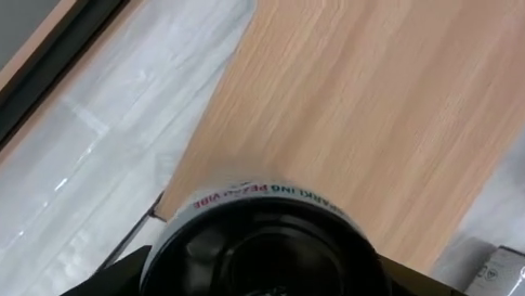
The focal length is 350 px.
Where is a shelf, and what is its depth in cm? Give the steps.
Location: (372, 119)
Edge pixels: (220, 82), (512, 140)
Apparent size = √((512 − 220)² + (140 − 82)²) = 298 px
Physical size ≈ 20.2 cm
Depth = focal length × physical size / apparent size = 350 × 20.2 / 298 = 23.7 cm
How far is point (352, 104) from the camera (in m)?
0.231
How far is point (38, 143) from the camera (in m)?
0.279
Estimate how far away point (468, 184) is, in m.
0.240
